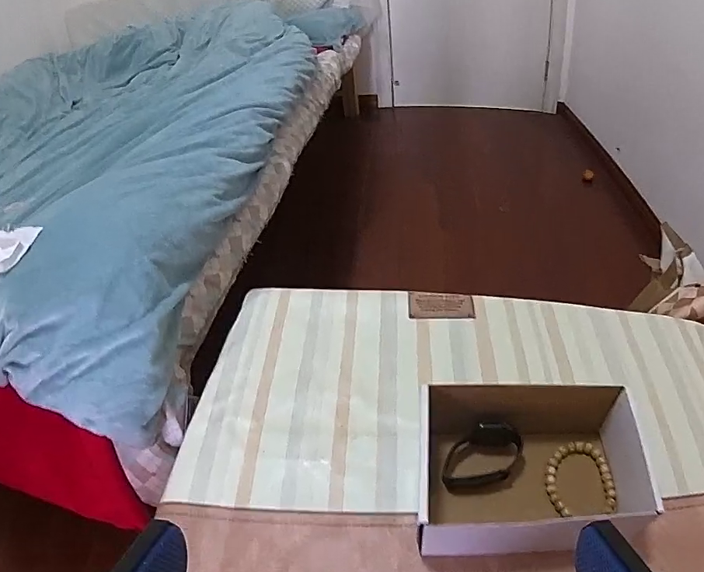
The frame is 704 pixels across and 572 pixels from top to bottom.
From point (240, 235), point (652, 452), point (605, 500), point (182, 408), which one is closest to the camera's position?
point (605, 500)

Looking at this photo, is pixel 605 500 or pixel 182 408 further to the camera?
pixel 182 408

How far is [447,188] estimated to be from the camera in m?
1.676

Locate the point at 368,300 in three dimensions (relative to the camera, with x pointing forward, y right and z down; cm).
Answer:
(55.6, 1.9, 1.7)

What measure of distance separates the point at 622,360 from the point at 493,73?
2179mm

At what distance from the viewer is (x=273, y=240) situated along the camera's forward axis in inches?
58.86

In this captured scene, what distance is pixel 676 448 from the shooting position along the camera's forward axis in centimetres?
36.6

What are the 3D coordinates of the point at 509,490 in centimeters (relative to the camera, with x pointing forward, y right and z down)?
(35.7, 13.3, 16.7)

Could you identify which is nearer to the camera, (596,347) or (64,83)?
(596,347)

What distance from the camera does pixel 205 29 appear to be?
1.587 metres

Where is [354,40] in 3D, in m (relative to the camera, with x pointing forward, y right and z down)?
(1.819, -0.002, -1.041)

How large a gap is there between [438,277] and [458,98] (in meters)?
1.487

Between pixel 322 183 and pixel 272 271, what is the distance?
20.97 inches

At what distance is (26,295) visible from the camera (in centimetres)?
40.4

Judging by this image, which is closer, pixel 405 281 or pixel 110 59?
pixel 405 281

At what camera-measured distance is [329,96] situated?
54.36 inches

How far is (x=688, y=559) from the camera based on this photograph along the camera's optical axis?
0.280 meters

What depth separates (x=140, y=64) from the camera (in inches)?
61.95

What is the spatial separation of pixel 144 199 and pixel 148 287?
0.424 feet

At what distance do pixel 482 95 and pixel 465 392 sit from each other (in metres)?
2.321

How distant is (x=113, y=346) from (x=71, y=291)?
73 millimetres

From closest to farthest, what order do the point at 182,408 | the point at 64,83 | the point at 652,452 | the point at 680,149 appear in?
1. the point at 652,452
2. the point at 182,408
3. the point at 680,149
4. the point at 64,83

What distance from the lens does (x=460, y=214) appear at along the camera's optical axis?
1.534 meters
